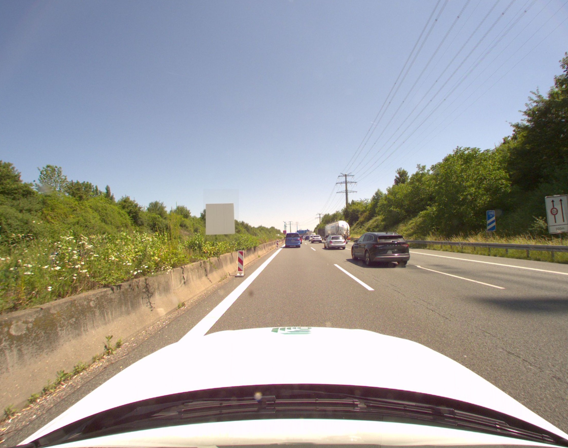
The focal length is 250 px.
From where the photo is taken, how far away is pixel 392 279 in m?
8.02

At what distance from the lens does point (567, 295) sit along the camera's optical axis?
5571mm

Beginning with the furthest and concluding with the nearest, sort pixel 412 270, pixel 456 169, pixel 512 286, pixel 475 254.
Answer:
pixel 456 169 > pixel 475 254 > pixel 412 270 > pixel 512 286

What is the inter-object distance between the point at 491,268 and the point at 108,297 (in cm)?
1283

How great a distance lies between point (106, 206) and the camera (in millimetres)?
35826

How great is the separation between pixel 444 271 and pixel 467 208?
16.9 m

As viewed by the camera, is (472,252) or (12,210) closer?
(472,252)

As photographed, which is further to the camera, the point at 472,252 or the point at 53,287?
the point at 472,252

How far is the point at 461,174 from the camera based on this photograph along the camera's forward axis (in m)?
24.1

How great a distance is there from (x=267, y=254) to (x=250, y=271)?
1019 centimetres

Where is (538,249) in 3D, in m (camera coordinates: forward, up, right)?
(12.78, -1.33, 13.46)

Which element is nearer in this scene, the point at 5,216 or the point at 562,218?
the point at 562,218

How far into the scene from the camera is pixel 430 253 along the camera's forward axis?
57.9 ft

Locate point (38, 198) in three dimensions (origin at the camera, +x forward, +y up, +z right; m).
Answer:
(28.91, 2.87, -28.00)

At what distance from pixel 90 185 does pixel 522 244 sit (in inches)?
2327

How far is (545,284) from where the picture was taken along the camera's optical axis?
6710 mm

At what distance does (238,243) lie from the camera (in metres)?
12.4

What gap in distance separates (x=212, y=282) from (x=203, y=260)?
0.74 metres

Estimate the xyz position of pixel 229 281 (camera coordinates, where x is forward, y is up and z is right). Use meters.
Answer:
(8.36, -1.94, -1.84)

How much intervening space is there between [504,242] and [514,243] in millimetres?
1118

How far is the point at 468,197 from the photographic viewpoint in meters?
25.1

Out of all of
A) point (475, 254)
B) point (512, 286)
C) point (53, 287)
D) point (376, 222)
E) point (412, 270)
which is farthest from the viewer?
point (376, 222)

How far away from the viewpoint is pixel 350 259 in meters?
15.0
